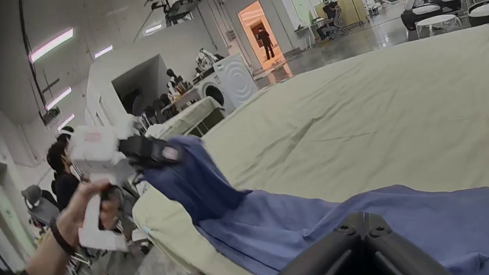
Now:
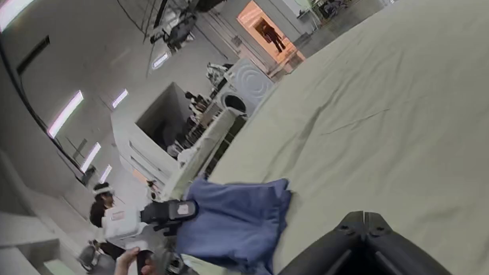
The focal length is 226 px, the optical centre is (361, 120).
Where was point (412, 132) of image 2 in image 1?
[394, 151]
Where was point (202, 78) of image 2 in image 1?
[189, 60]
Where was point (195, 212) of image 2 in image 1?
moved
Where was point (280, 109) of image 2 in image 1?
[270, 112]
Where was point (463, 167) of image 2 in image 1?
[431, 178]
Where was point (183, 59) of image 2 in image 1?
[175, 36]
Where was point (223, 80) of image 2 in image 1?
[211, 69]
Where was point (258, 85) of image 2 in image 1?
[242, 84]
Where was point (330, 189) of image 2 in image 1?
[320, 182]
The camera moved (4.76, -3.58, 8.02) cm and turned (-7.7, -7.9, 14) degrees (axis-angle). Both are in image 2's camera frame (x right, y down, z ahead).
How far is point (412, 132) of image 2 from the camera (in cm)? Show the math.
Same point in image 1: (394, 151)
Lens distortion: small
With the camera's turn undone = (394, 151) rotated by (7.7, 7.9, -14) degrees = (429, 108)
Parallax in y = 108 - 132 = -24 px
Pixels from centre = 108 - 120 = -12 px
Depth = (focal length · move down - pixels from centre · move ahead) / parallax = (226 · (-3.58) - (-12) · 8.02) / (-24) = (-809.08 - (-96.24)) / (-24) = -712.84 / (-24) = 29.7 cm
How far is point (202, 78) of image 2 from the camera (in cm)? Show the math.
Same point in image 1: (189, 60)
Lens distortion: too large to triangulate
Depth by eye ≈ 631.0 cm
